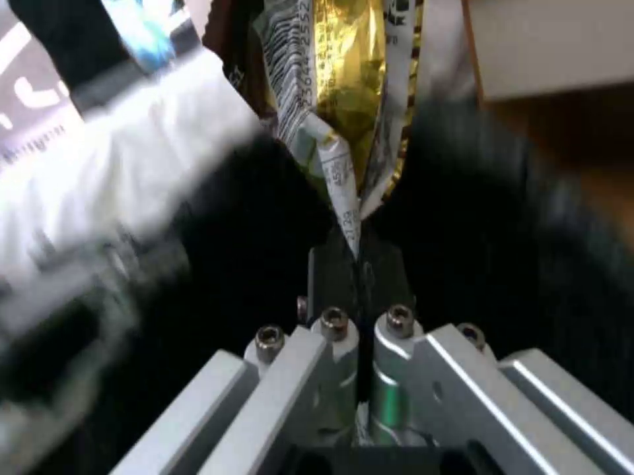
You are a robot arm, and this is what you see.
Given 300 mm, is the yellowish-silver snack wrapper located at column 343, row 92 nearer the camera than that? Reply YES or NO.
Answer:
YES
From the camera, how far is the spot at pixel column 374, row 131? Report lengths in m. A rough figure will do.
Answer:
I'd say 0.11 m.
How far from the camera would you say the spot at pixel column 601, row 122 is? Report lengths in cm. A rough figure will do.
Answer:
Around 75 cm.
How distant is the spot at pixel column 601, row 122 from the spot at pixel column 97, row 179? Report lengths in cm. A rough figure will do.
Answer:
About 103 cm, straight-line.
